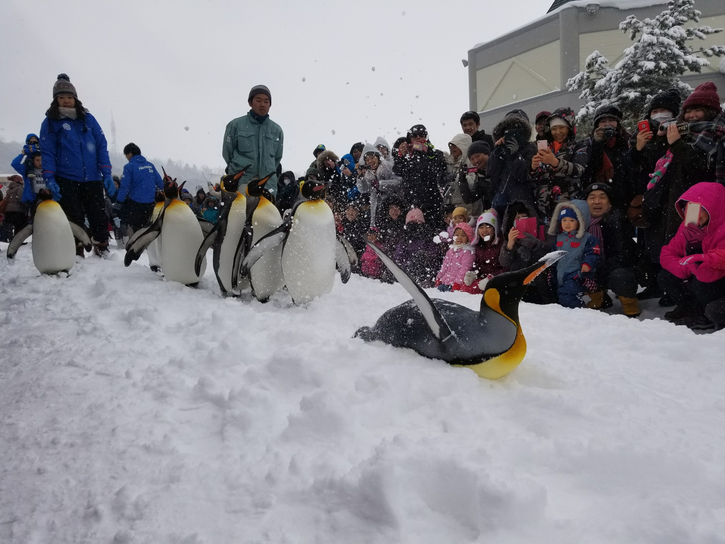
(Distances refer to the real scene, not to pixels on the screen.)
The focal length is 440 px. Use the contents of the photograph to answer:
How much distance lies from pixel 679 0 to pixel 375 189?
32.5 ft

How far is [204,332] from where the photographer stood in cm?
207

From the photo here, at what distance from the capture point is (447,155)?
199 inches

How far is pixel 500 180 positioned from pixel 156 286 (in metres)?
3.00

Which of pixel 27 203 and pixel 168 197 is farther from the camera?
pixel 27 203

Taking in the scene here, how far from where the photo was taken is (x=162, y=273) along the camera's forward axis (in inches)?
150

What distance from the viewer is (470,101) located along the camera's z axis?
19656 mm

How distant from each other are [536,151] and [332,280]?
7.19ft

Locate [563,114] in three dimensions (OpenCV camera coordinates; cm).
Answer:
(176, -138, 387)

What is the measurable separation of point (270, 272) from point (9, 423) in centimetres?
191

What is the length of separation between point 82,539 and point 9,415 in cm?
69

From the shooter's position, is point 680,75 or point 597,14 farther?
point 597,14

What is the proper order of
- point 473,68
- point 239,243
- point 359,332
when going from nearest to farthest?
point 359,332, point 239,243, point 473,68

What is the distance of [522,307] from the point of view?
284 cm

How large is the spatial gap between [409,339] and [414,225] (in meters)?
3.07

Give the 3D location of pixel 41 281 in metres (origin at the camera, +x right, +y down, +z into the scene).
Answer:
(-2.54, 0.07, 3.49)

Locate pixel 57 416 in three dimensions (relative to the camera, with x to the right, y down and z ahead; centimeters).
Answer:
(-91, 43, 131)

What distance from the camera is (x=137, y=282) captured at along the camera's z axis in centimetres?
318

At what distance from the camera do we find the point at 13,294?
3.04 m

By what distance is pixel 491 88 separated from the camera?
60.4 ft

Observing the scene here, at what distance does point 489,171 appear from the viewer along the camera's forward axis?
4008 millimetres

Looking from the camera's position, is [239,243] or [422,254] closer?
[239,243]

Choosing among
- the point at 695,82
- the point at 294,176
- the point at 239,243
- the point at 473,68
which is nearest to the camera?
the point at 239,243
